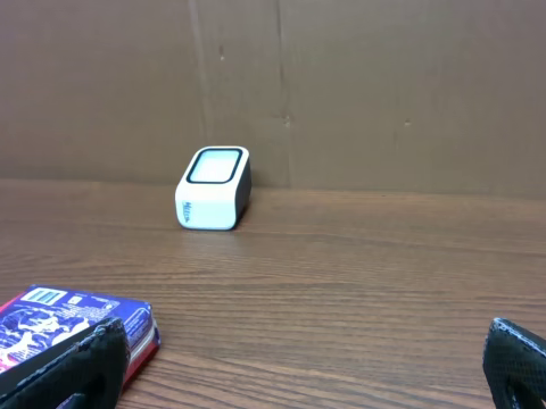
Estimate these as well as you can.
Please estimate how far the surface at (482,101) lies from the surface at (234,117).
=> 39.4 centimetres.
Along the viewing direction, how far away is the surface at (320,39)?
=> 54.9 centimetres.
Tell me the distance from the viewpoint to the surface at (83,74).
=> 69.4 centimetres.
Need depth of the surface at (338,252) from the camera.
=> 46.1 centimetres.
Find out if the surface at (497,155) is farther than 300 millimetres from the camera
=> Yes.
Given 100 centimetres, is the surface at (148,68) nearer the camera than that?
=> Yes.
